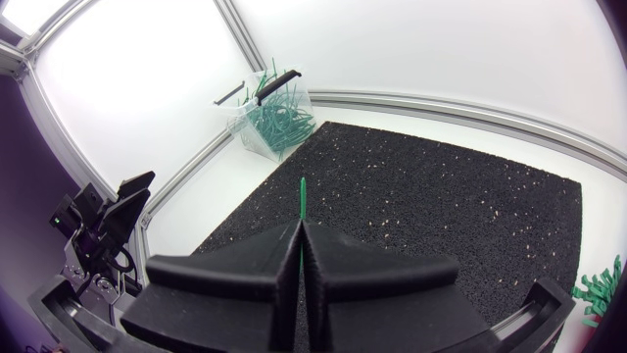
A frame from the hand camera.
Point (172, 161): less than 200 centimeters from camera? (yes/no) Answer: yes
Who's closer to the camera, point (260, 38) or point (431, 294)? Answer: point (431, 294)
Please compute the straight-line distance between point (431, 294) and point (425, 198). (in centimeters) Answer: 29.3
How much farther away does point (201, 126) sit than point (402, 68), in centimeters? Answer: 28.2
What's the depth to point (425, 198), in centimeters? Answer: 28.8
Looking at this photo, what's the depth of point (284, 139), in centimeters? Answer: 50.9
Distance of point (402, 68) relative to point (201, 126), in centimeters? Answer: 65.4
